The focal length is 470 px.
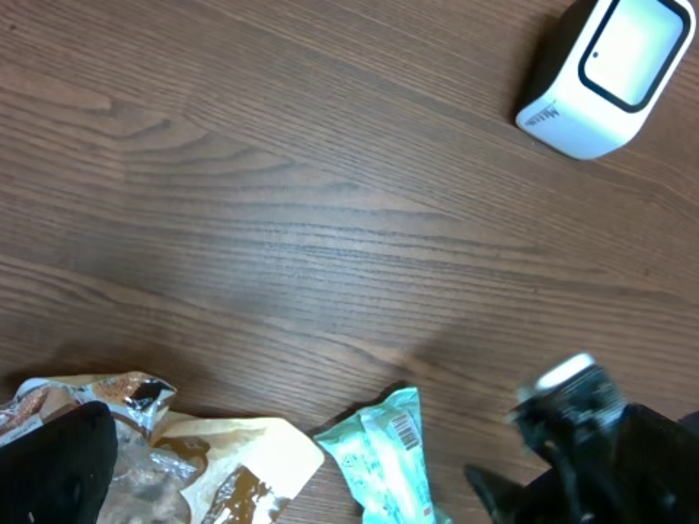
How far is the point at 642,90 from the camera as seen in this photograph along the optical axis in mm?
372

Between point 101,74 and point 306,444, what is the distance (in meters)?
0.302

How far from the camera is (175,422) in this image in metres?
0.329

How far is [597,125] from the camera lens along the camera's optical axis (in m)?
0.377

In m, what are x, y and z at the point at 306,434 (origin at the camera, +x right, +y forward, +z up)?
(-0.033, 0.365, -0.133)

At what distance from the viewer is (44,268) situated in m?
0.320

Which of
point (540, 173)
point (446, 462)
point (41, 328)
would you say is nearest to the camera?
point (41, 328)

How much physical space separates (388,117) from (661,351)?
0.359 meters

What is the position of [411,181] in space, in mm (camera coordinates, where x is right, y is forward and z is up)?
(52, 393, 67)

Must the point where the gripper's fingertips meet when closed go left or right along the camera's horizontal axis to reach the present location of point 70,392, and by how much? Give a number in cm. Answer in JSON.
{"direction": "left", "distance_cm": 15.9}

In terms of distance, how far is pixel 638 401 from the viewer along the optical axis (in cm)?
45.4

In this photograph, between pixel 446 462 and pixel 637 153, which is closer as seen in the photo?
pixel 446 462

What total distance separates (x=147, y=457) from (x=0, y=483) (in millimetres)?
251

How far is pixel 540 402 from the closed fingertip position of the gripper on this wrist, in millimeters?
195

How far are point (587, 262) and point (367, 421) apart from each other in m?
0.257

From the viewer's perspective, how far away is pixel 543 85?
1.259 feet

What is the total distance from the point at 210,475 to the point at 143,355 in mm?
96

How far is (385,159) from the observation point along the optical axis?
0.387m

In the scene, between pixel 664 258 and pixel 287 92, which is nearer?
pixel 287 92

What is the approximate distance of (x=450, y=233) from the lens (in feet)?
1.318

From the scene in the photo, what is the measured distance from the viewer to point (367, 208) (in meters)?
0.382

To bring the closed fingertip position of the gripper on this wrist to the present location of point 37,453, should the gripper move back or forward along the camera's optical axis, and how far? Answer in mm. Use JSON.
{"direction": "back", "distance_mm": 25}

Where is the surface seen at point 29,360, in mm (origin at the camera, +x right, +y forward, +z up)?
(-213, 317, -65)

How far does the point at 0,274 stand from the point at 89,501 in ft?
0.976

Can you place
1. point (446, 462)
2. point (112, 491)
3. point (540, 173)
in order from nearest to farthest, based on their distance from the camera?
point (112, 491)
point (446, 462)
point (540, 173)

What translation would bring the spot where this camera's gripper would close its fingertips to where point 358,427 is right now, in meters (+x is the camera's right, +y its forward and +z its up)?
(0.006, 0.265, -0.092)

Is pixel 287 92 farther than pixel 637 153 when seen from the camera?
No
